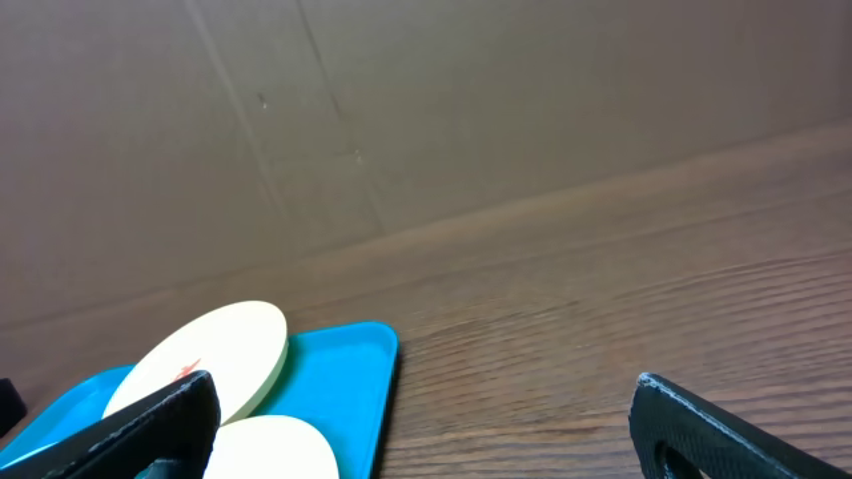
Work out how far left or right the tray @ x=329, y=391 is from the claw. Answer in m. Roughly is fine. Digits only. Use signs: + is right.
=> -0.08
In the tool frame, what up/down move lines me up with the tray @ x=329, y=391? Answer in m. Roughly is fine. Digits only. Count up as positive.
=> -0.21
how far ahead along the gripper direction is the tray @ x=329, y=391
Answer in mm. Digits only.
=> 216
